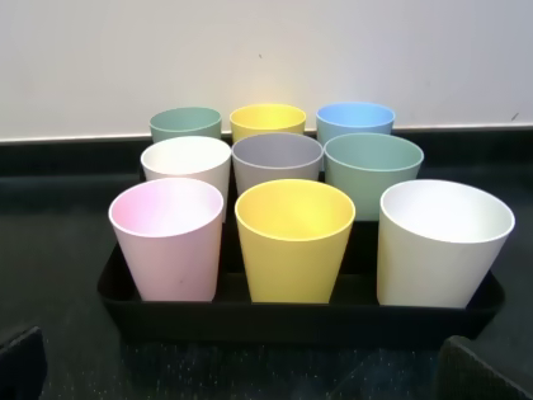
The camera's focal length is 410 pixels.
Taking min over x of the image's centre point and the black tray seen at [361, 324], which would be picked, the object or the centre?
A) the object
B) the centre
B
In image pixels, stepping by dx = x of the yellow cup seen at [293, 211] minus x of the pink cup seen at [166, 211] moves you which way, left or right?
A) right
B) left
A
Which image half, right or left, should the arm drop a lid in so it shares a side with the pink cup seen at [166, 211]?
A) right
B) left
B
